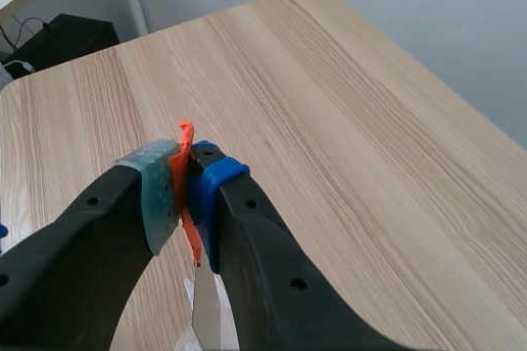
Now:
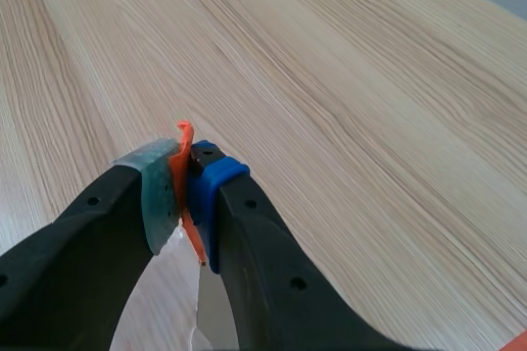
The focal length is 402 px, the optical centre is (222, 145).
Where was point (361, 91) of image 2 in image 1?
[381, 196]
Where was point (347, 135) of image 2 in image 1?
[365, 233]
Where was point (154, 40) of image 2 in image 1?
[215, 125]
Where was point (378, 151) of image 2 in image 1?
[389, 251]
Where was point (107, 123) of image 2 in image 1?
hidden
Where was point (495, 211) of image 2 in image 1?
[482, 319]
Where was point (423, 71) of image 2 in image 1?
[436, 186]
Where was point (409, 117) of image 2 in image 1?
[418, 225]
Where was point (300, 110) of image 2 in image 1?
[329, 206]
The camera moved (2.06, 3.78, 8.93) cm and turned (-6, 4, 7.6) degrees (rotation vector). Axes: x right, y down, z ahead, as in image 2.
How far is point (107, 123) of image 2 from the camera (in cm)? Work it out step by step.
Same point in image 1: hidden, so can't triangulate
Estimated depth ≈ 38.6 cm
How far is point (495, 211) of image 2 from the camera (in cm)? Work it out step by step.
Same point in image 1: (482, 319)
Lens distortion: too large to triangulate
Estimated depth ≈ 29.1 cm
